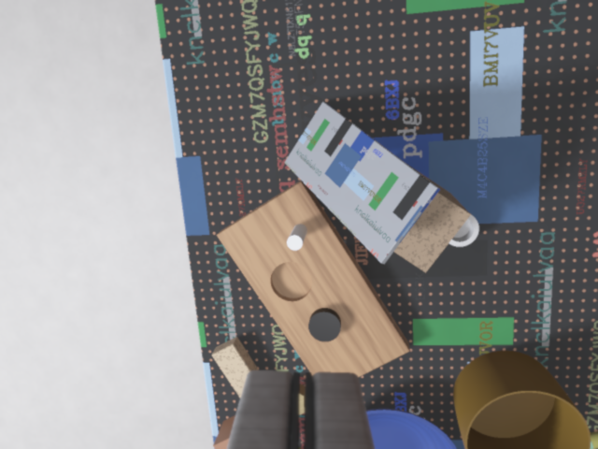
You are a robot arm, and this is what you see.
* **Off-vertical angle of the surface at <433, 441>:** 52°
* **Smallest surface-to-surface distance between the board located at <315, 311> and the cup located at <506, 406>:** 2 in
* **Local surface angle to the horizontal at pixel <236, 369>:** 0°
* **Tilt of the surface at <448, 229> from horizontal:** 0°
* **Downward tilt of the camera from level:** 74°
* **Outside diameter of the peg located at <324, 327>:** 1 in
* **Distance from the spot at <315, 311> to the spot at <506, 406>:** 8 in
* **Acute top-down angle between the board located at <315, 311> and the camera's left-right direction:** 57°
